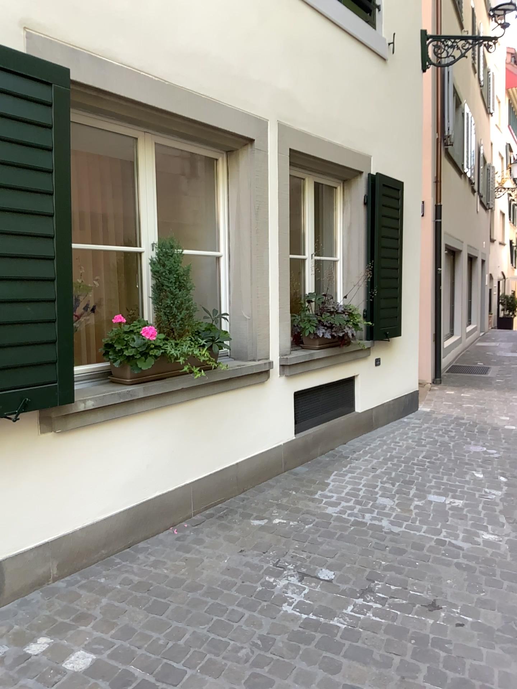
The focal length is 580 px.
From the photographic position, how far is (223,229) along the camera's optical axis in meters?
3.99

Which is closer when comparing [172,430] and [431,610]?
[431,610]

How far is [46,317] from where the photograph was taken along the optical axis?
2520 mm

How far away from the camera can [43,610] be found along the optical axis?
8.21 feet

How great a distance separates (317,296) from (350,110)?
1614 mm

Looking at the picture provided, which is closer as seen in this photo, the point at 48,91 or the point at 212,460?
the point at 48,91

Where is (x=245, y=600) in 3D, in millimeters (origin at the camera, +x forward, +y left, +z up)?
(2625, 66, -1177)

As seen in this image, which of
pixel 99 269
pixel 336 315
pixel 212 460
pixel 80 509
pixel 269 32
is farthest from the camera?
pixel 336 315

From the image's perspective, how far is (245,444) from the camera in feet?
13.1

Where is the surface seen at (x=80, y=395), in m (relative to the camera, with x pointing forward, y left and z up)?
(2.88, 0.90, -0.27)

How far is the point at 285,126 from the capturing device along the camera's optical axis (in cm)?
421

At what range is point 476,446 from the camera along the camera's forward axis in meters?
4.93

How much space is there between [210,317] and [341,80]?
8.10 ft

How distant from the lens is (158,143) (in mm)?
3508

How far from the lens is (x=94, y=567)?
287 centimetres

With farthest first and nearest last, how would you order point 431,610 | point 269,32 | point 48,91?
point 269,32 > point 431,610 > point 48,91

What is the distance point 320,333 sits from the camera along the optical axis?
4723mm

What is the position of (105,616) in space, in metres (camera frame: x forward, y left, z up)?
(2.48, 0.67, -1.18)

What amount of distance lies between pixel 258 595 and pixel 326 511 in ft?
3.45

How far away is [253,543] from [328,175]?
320 centimetres

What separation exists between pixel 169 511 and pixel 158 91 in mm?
2399

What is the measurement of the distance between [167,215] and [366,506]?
97.6 inches

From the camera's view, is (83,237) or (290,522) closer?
(290,522)
